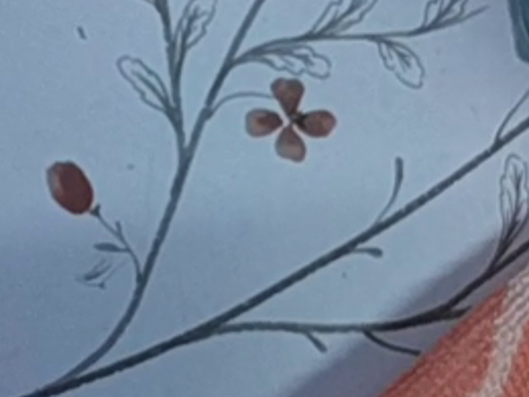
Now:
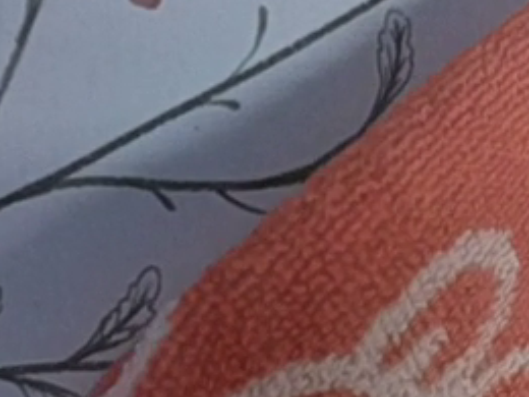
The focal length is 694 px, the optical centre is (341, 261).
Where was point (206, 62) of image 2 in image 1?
[350, 212]
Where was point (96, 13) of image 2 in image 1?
[246, 165]
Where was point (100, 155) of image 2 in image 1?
[256, 302]
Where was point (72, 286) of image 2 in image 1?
out of view
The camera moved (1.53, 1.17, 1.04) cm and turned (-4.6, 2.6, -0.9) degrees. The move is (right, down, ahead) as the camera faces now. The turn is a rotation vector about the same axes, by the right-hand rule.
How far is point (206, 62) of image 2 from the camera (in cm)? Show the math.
Same point in image 1: (350, 212)
Lens distortion: too large to triangulate
Depth: about 9.1 cm
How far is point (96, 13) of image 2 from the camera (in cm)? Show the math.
Same point in image 1: (246, 165)
Lens distortion: too large to triangulate
Depth: about 8.6 cm
